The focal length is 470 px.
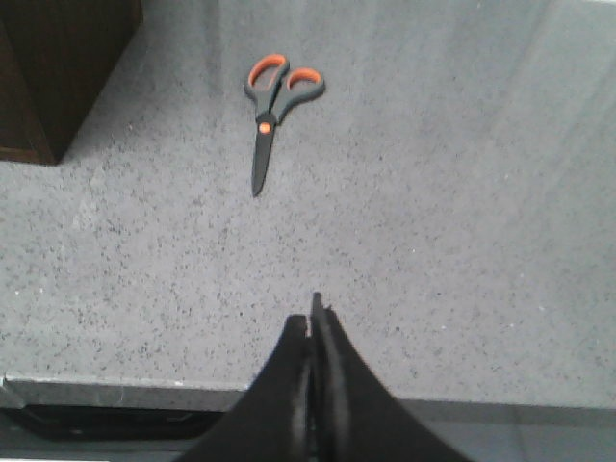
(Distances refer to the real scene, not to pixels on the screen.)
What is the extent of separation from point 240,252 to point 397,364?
132 millimetres

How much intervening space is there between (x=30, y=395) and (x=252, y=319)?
13.7 centimetres

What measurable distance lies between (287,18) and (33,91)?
1.120 feet

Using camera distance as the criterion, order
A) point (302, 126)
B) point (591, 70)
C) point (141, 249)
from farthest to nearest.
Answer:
point (591, 70)
point (302, 126)
point (141, 249)

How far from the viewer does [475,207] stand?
0.401 m

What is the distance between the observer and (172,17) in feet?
1.809

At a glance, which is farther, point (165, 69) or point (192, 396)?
point (165, 69)

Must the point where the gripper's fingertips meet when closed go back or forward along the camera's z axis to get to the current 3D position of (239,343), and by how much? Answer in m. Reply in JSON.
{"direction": "forward", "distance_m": 0.183}

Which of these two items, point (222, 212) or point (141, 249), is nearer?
point (141, 249)

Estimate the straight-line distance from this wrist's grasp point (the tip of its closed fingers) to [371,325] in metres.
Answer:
0.208

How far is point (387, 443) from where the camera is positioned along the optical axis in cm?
6.4

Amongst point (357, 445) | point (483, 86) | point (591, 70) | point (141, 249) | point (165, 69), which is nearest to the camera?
point (357, 445)

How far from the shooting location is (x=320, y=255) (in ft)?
1.148

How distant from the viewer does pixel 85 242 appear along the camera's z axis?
33.3 cm

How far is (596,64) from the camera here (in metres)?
0.592

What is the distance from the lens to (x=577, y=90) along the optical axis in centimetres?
54.6

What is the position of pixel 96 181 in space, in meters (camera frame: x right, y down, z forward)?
(-0.162, -0.030, 0.370)

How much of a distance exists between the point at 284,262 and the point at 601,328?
22.8 cm

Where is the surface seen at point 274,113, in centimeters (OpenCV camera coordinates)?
(-2.8, -10.0, 44.4)

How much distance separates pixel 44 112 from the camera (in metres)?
0.347

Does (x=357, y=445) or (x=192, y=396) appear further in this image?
(x=192, y=396)

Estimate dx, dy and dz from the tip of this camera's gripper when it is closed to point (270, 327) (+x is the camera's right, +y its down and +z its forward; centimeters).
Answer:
(-2.5, 3.8, 19.1)

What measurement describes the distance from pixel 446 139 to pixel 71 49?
33.4cm

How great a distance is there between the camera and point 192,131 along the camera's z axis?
423 millimetres

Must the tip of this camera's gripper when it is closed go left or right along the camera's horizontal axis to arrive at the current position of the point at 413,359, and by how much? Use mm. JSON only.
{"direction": "right", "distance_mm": 66}

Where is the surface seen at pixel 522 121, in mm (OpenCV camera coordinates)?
(223, -101, 491)

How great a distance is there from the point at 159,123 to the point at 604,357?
39.0 centimetres
